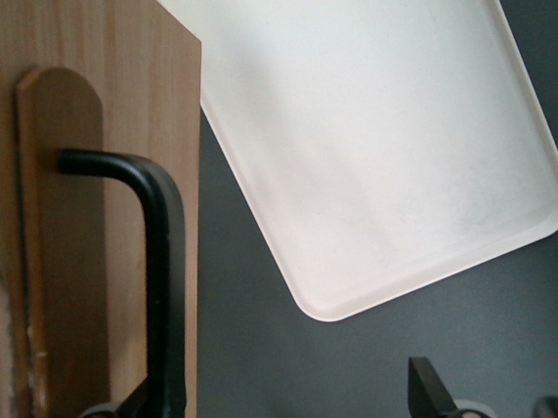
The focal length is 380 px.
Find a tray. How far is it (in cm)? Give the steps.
Location: (381, 129)
Edge pixels: (232, 167), (519, 55)
Size in pixels = √((519 − 232)² + (167 − 55)²) = 308 px
True size ≈ 27.2 cm
Distance = focal length × true size / size in pixels = 380 × 27.2 / 308 = 33.6 cm
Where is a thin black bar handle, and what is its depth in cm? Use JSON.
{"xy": [154, 189], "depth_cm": 10.4}
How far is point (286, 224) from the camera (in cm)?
36.4
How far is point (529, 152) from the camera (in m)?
0.329
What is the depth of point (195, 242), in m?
0.201
